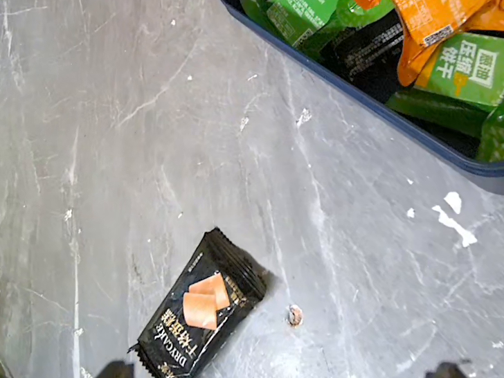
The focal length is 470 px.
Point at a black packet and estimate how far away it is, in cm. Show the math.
Pixel: (176, 347)
Opposite edges: (167, 293), (227, 338)
Span in the image = √((227 - 167)² + (338 - 293)²) = 75 px
Real span ≈ 4.5 cm
Depth = focal length × real span / span in the image = 470 × 4.5 / 75 = 28.2 cm
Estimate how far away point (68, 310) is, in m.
0.34
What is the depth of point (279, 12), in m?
0.26
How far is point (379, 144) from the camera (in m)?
0.25
